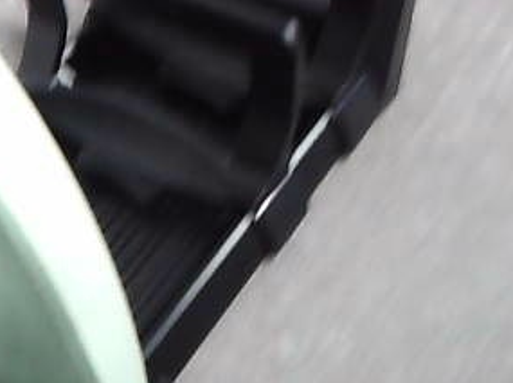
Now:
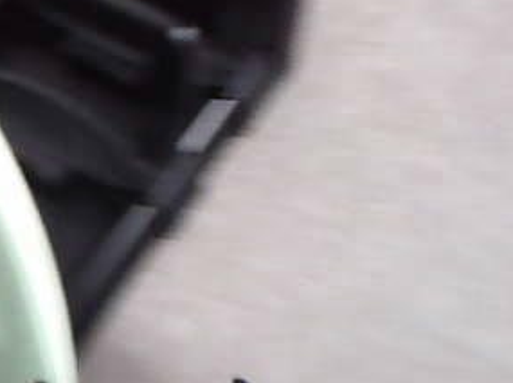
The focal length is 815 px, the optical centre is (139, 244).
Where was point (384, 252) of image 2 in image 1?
[504, 273]
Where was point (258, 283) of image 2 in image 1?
[366, 304]
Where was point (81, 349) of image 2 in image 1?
[179, 368]
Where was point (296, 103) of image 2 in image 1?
[401, 127]
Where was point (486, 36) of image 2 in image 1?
out of view
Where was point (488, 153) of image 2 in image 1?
out of view
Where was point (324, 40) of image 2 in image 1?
[429, 66]
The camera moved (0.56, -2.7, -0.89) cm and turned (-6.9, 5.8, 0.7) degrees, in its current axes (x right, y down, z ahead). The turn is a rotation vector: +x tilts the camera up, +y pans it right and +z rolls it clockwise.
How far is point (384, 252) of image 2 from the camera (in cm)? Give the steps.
In image 1: (504, 273)
Lens distortion: small
Corrected for the turn = (504, 273) rotated by (6.9, -5.8, -0.7) degrees = (410, 172)
Shift in y = 172 − 252 = -80 px
Pixels from centre = 172 − 244 = -72 px
Depth = (focal length × move down − pixels from centre × move ahead) / shift = (815 × (-2.7) − (-72) × (-0.89)) / (-80) = (-2200.5 − 64.08) / (-80) = -2264.58 / (-80) = 28.3 cm
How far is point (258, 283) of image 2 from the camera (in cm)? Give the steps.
In image 1: (366, 304)
Lens distortion: small
Corrected for the turn = (366, 304) rotated by (6.9, -5.8, -0.7) degrees = (279, 203)
Shift in y = 203 − 283 = -80 px
Pixels from centre = 203 − 244 = -41 px
Depth = (focal length × move down − pixels from centre × move ahead) / shift = (815 × (-2.7) − (-41) × (-0.89)) / (-80) = (-2200.5 − 36.49) / (-80) = -2236.99 / (-80) = 28.0 cm
